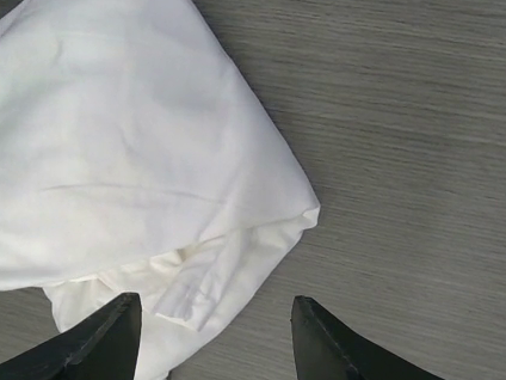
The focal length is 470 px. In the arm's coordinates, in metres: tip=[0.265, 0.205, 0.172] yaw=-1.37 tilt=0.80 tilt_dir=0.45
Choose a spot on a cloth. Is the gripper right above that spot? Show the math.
Cloth: at (127, 164)
Spot straight below the gripper: (274, 253)
Error right in the picture ≈ -0.078 m
Error up in the picture ≈ 0.052 m
Picture right, in the arm's axes = (cos(yaw), sin(yaw)) = (cos(-1.37), sin(-1.37)) = (0.199, -0.980)
Picture up, in the arm's axes = (-sin(yaw), cos(yaw)) = (0.980, 0.199)
Move = error right × picture right + error up × picture up = -0.078 × (0.199, -0.980) + 0.052 × (0.980, 0.199) = (0.035, 0.087) m
Target = tip + move = (0.265, 0.205) + (0.035, 0.087) = (0.300, 0.292) m
Distance to move = √(0.035² + 0.087²) = 0.094 m
Lined up (within 0.02 m)? 0.094 ≥ 0.02, so no
